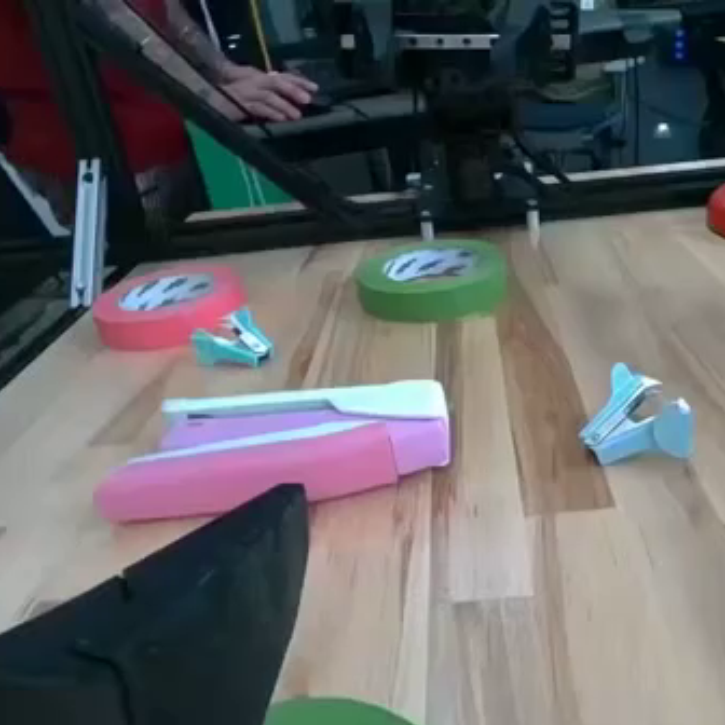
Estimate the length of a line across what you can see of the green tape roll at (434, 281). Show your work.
Physical span ~ 11.9 cm
Opposite edges: (357, 280), (505, 280)
Apparent span = 505 - 357 = 148 px
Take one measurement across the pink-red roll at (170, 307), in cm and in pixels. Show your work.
Physical span ~ 11.4 cm
Opposite edges: (98, 328), (241, 287)
Apparent span = sqrt((241 - 98)**2 + (328 - 287)**2) = 149 px
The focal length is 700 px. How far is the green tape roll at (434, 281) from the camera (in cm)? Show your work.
Distance = focal length * physical span / apparent span = 700 * 11.9 / 148 = 56.3 cm
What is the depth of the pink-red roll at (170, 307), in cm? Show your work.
Distance = focal length * physical span / apparent span = 700 * 11.4 / 149 = 53.6 cm
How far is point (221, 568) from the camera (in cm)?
7.6
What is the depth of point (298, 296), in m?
0.61
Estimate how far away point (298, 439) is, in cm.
34.9
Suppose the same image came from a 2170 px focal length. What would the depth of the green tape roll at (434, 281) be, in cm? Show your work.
Distance = focal length * physical span / apparent span = 2170 * 11.9 / 148 = 174.5 cm
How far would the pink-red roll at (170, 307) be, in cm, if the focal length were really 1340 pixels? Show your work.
Distance = focal length * physical span / apparent span = 1340 * 11.4 / 149 = 102.5 cm
